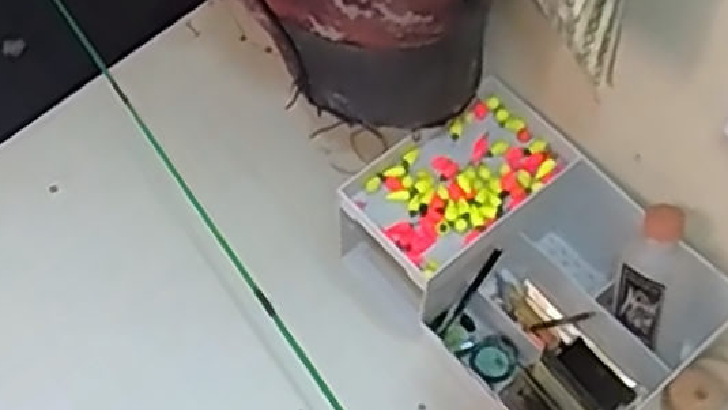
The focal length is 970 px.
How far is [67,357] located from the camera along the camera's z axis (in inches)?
27.50

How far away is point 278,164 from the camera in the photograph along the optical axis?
0.769 meters

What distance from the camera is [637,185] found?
0.639m

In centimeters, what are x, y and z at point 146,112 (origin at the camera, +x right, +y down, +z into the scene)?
(-17.9, -7.6, 79.0)

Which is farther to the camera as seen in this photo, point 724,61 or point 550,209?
point 550,209

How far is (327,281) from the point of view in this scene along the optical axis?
2.372 feet

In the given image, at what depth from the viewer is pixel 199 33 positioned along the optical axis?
82.9 cm

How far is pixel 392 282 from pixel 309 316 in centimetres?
6.7

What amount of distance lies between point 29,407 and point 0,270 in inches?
4.40

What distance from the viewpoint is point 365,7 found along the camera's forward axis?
0.563 metres

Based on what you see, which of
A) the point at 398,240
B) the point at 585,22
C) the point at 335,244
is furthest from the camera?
the point at 335,244

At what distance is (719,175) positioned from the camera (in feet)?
1.939

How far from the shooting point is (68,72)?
0.796m

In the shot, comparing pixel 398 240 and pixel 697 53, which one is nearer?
pixel 697 53

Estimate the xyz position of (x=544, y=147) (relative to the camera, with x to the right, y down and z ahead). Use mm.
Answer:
(124, -39, 680)

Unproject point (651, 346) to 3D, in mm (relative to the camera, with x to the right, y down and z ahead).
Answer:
(189, 94, 650)

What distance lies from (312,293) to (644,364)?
237 millimetres

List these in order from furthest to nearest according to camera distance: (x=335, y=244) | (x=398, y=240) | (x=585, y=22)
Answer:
(x=335, y=244) → (x=398, y=240) → (x=585, y=22)

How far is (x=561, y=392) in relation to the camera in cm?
66.2

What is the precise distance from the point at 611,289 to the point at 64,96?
0.457 metres

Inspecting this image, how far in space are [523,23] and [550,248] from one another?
178 millimetres

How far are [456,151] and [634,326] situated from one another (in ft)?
0.545

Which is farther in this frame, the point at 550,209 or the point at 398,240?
the point at 550,209
